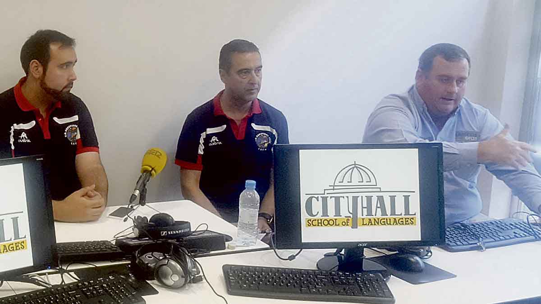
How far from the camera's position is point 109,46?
279 cm

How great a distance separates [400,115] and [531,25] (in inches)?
67.2

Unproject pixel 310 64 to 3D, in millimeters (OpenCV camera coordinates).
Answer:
(246, -543, 3232)

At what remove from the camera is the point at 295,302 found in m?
1.42

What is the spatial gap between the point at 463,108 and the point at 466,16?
50.0 inches

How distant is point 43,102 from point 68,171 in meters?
0.36

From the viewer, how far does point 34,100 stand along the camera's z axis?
2.53m

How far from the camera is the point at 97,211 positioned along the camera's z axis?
6.82 ft

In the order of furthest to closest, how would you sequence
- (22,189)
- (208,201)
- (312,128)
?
(312,128) > (208,201) > (22,189)

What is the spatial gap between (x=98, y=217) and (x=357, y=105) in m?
1.89

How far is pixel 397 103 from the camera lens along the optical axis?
2.44 m

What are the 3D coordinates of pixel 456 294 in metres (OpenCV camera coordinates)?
(0.53, 0.41, 1.49)

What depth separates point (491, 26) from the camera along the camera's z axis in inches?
142

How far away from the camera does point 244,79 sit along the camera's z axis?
283cm

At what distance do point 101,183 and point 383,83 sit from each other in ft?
6.16

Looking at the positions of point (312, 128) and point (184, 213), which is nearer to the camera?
point (184, 213)

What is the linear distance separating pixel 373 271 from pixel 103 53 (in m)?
1.91

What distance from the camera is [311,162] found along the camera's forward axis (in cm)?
160

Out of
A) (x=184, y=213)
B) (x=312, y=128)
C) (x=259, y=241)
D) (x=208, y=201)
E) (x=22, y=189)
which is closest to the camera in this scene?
(x=22, y=189)

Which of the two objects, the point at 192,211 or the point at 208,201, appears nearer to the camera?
the point at 192,211

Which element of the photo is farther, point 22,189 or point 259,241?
point 259,241

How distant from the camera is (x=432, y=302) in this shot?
1.44 metres

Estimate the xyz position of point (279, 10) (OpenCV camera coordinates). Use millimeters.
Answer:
(52, -839, 3102)
